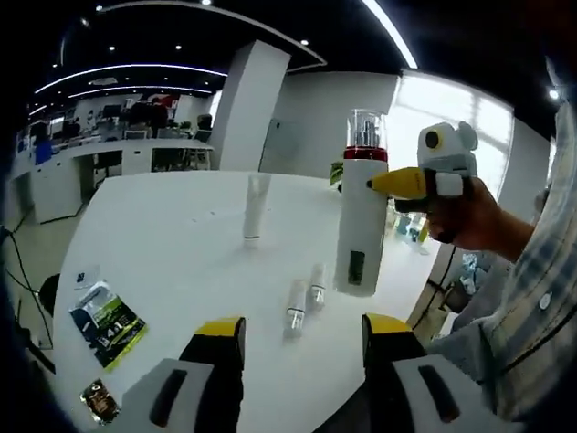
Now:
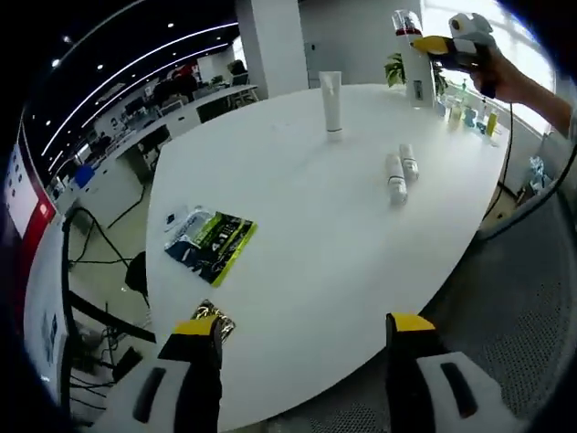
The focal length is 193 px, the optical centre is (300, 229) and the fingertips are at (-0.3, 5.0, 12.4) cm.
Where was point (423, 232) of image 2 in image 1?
[313, 370]
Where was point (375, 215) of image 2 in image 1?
[267, 345]
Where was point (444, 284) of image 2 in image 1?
[327, 420]
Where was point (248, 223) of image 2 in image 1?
[141, 322]
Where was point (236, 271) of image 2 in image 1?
[126, 366]
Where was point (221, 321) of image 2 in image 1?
[110, 404]
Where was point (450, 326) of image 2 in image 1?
out of view
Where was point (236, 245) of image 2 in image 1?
[127, 340]
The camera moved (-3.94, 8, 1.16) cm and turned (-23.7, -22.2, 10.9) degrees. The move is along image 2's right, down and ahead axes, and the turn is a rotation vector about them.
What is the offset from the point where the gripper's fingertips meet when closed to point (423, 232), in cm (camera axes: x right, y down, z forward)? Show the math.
In image 1: (313, 370)
Lens distortion: too large to triangulate
Depth ≈ 24.6 cm
Right of the camera ≈ 18.2 cm
Down from the camera ≈ 0.4 cm
From the fingertips = (right, down, depth) - fingertips = (18.2, 0.4, 24.6) - (-0.3, 5.0, 12.4) = (18.5, -4.6, 12.2) cm
Between the fingers? no
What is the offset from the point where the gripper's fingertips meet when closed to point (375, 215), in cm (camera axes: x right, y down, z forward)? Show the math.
In image 1: (267, 345)
Lens distortion: too large to triangulate
Depth ≈ 27.9 cm
Right of the camera ≈ 11.4 cm
Down from the camera ≈ -2.2 cm
From the fingertips = (right, down, depth) - fingertips = (11.4, -2.2, 27.9) - (-0.3, 5.0, 12.4) = (11.7, -7.2, 15.5) cm
Between the fingers? no
